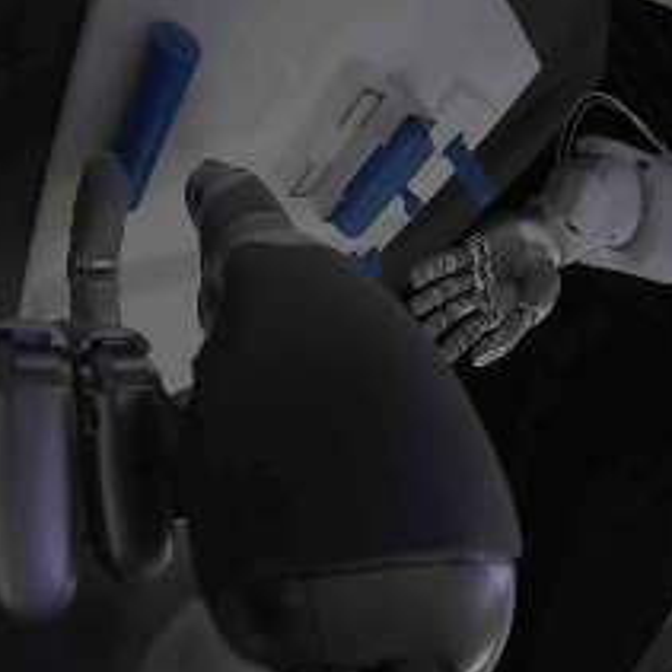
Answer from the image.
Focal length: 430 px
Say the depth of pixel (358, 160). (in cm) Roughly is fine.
roughly 20 centimeters

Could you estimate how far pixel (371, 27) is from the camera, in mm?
roughly 156 millimeters

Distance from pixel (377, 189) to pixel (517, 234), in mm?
roughly 337 millimeters

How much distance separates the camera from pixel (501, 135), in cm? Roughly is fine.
roughly 47 centimeters

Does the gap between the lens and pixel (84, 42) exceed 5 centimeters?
yes

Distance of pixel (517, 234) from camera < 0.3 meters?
no

